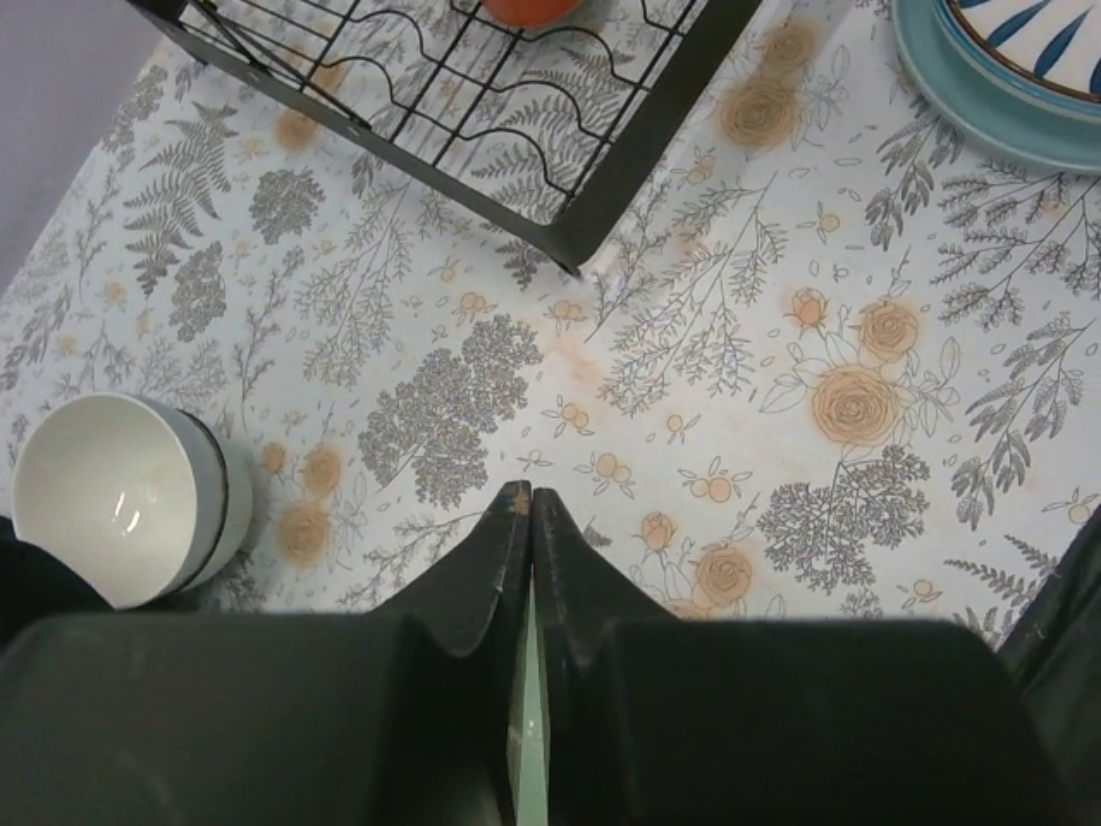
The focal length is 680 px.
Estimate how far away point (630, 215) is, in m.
0.388
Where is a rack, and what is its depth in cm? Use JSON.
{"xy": [541, 128], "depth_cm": 41.6}
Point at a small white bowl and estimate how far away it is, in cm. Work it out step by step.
Position in the image: (131, 491)
Edges: (38, 428), (224, 562)
Size in the image = sqrt((224 - 38)^2 + (562 - 428)^2) = 229 px
Real size ≈ 12.6 cm
Depth = focal length * real size / size in the image = 680 * 12.6 / 229 = 37.4 cm
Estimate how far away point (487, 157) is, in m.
0.425
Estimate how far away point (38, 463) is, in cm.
37.7
